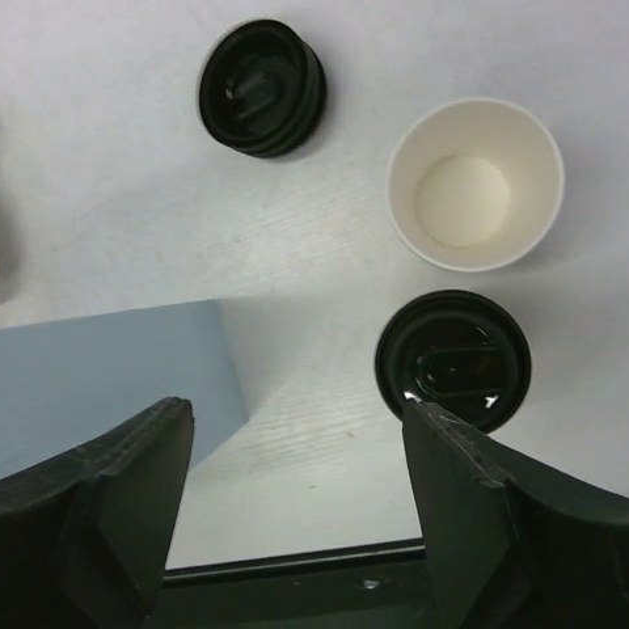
(1) If someone looked at this image through the back of the sheet, on which side of the lidded kraft cup seen at [452, 361] would they see the loose black lid, left or right?
Solution: right
(2) Shifting the unlidded cup seen at [475, 184] which way, left or right in the camera view, would widen the horizontal gap between it and the loose black lid?
Solution: right
(3) Relative to the unlidded cup seen at [475, 184], is a leftward gripper move in the camera view a move toward or away from it?
Solution: away from
